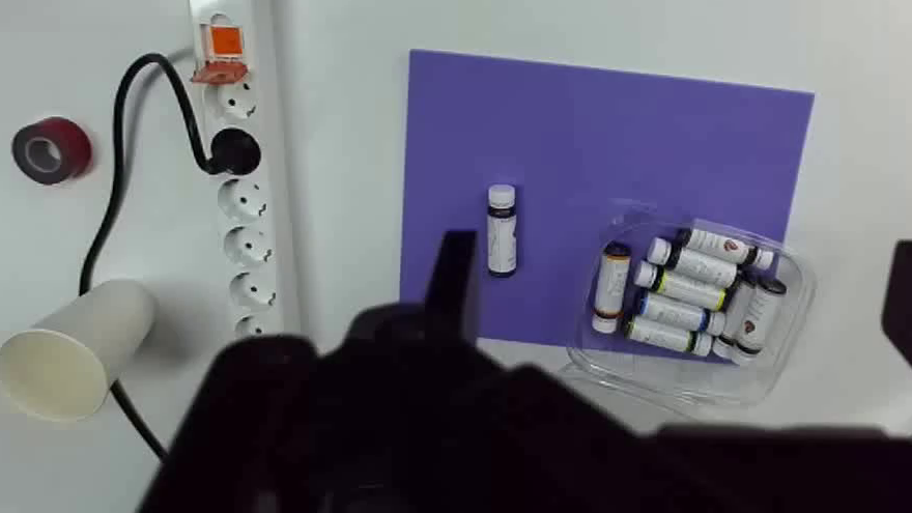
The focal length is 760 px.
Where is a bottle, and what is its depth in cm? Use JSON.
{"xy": [686, 262], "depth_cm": 63.3}
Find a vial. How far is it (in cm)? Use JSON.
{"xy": [502, 197], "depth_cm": 62.5}
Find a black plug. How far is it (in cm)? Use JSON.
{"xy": [234, 148], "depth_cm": 59.3}
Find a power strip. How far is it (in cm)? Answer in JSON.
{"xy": [230, 8], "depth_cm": 56.2}
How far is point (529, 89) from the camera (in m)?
0.613
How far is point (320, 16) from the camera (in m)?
0.599
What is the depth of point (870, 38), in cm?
59.3
